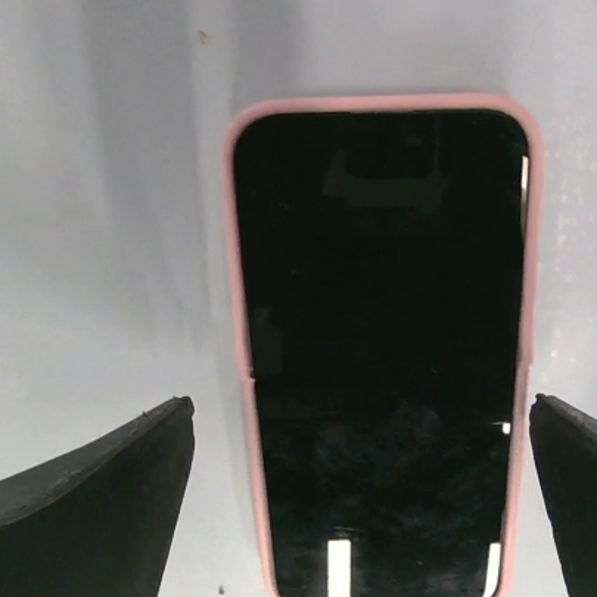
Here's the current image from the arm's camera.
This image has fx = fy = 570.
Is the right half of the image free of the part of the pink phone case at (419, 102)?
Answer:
no
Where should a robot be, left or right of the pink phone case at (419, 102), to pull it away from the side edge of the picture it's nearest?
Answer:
left
